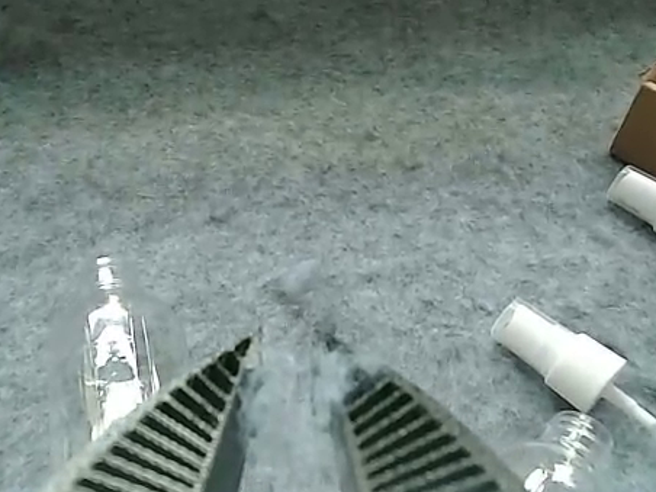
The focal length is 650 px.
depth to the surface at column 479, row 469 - 4 inches
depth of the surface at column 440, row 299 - 10 inches
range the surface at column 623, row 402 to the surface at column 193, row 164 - 8 inches
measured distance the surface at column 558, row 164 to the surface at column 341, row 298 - 5 inches
